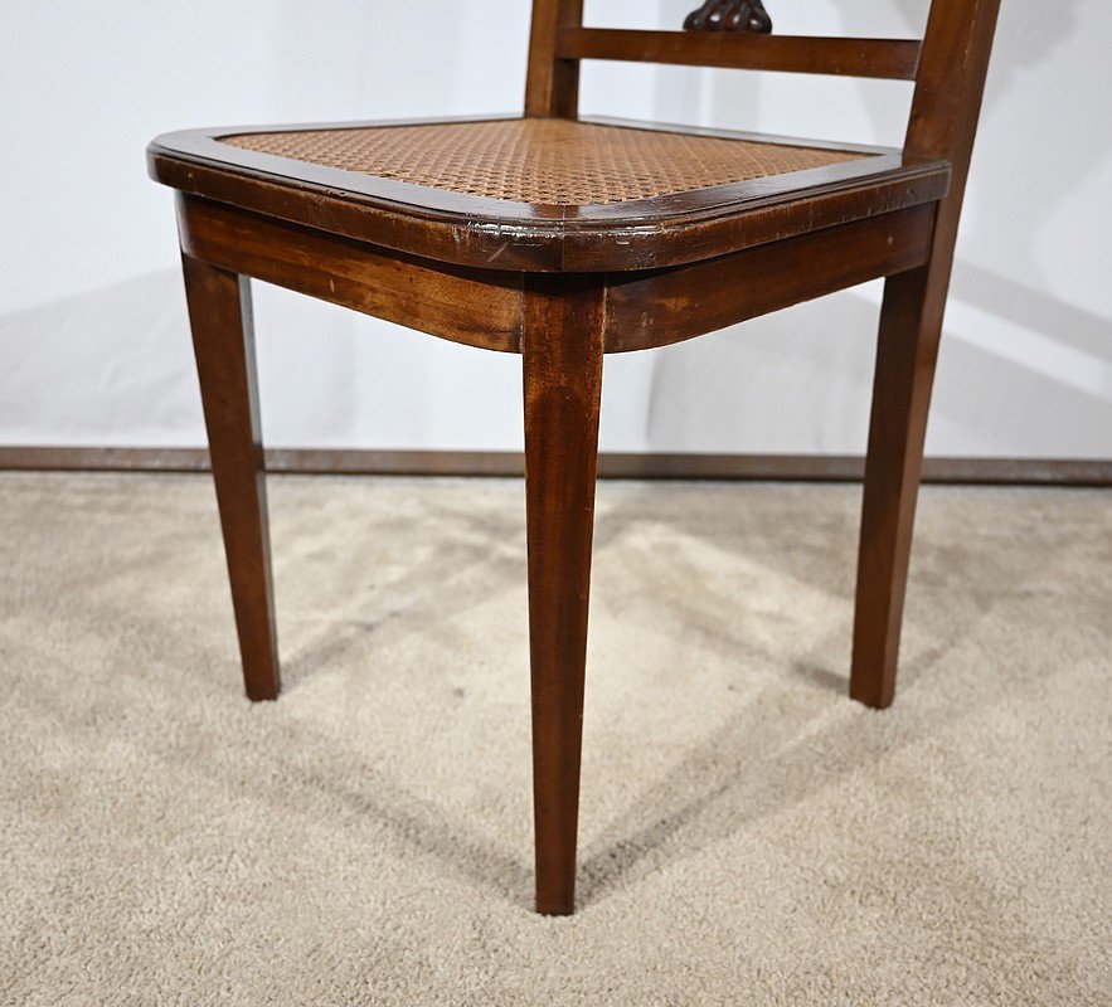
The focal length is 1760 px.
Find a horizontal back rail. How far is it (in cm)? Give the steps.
Location: (744, 50)
Opposite edges: (558, 40), (918, 61)
Span in pixels = √((918 − 558)² + (61 − 40)²) = 361 px
True span ≈ 30.0 cm
Depth = focal length × true span ÷ span in pixels = 1760 × 30.0 ÷ 361 = 146.3 cm
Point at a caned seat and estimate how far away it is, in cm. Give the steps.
Location: (547, 186)
Opposite edges: (156, 174), (937, 193)
Span in pixels = √((937 − 156)² + (193 − 174)²) = 781 px
True span ≈ 53.2 cm
Depth = focal length × true span ÷ span in pixels = 1760 × 53.2 ÷ 781 = 119.9 cm
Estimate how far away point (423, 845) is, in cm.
132.6
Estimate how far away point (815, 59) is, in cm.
141.3
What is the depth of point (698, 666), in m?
1.591
